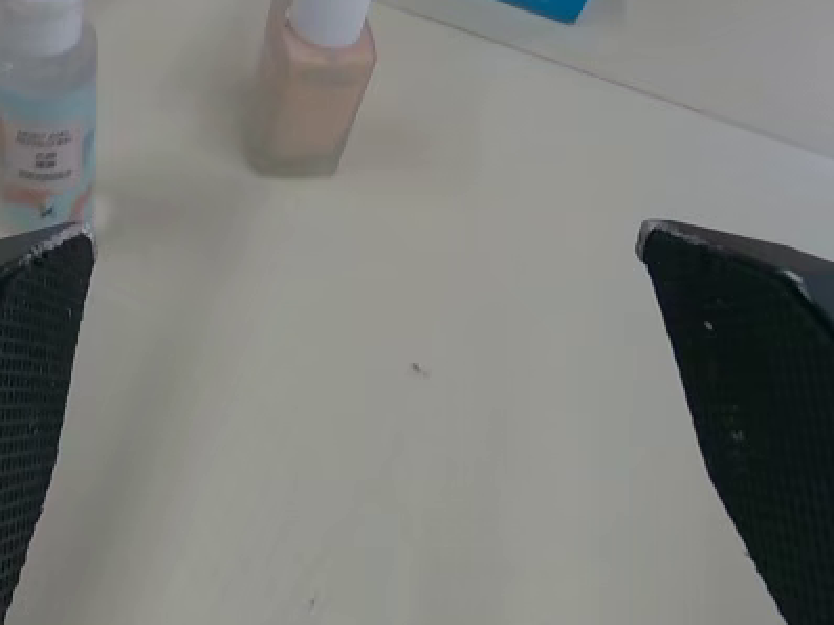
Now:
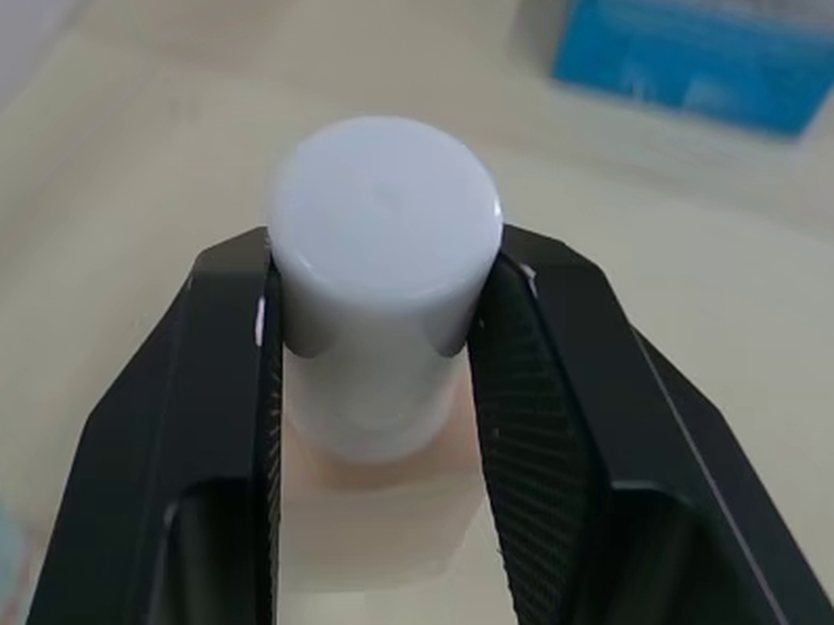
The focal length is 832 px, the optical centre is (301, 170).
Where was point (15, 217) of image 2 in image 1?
hidden
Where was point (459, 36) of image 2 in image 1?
out of view
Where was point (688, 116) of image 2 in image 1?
[505, 3]
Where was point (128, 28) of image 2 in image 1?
out of view
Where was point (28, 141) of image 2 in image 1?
out of view
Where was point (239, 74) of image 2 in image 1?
out of view
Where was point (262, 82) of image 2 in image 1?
out of view
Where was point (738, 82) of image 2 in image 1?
out of view
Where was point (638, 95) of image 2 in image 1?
out of view
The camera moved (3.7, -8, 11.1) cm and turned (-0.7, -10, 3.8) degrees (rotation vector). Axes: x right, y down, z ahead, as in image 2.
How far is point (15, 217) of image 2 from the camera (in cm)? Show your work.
Match in image 1: hidden, so can't triangulate
Estimated depth ~ 25.1 cm
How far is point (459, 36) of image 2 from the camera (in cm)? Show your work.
Match in image 1: out of view, so can't triangulate
Estimated depth ~ 30.4 cm
